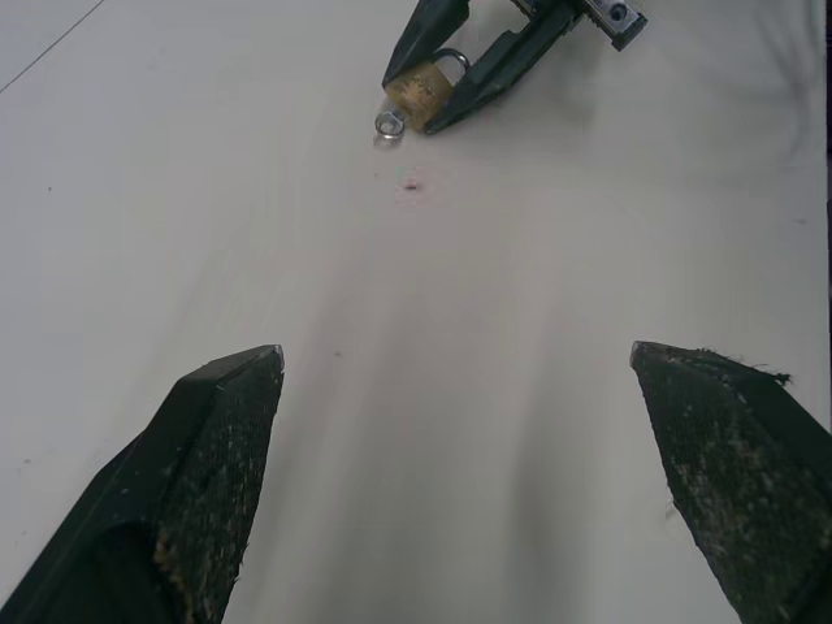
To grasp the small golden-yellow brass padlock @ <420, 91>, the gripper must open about 22 mm.
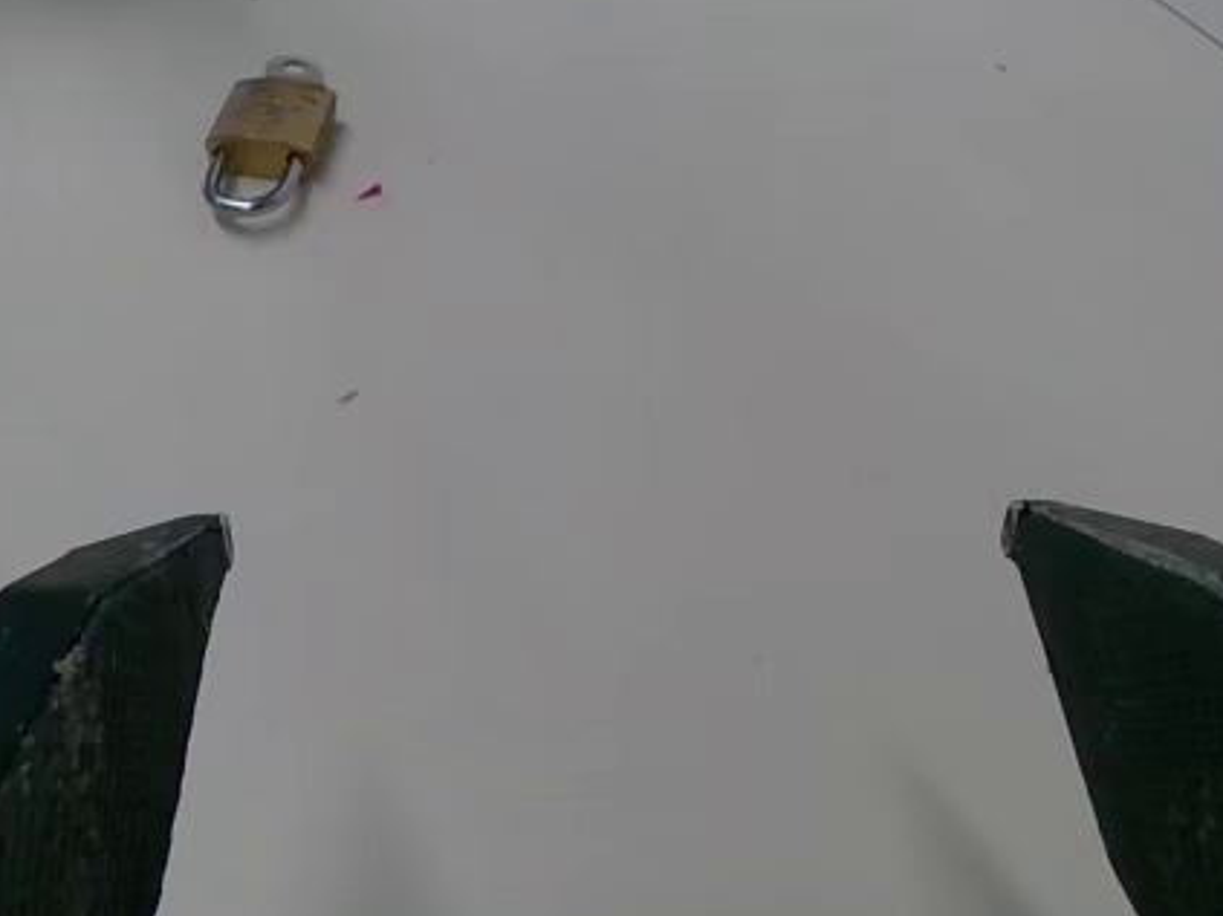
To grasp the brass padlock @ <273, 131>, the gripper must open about 24 mm.
